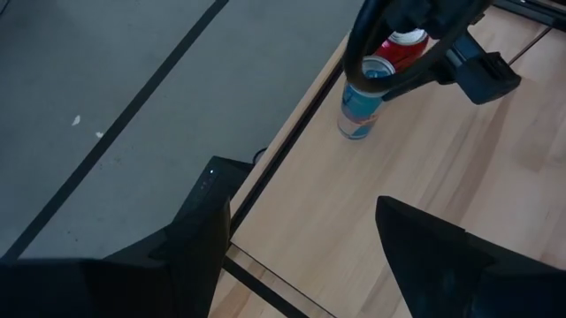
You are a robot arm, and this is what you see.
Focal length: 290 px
Question: Is the blue can at (360, 102) more than 14 cm distant from the gripper fingertips along a straight line?
[A] No
[B] Yes
Answer: B

Question: In which direction, left or right, would the red can at (403, 47) need to slide to be horizontally centred in this wrist-camera image?
[A] left
[B] right
Answer: A

Question: Is 34 cm of forward travel enough to carry the fingertips beyond the point where they line up with the red can at (403, 47)?
[A] Yes
[B] No
Answer: A

Question: Assuming the red can at (403, 47) stays put, should the blue can at (360, 102) be carried down or up in the picture to reach it?
[A] up
[B] down
Answer: A

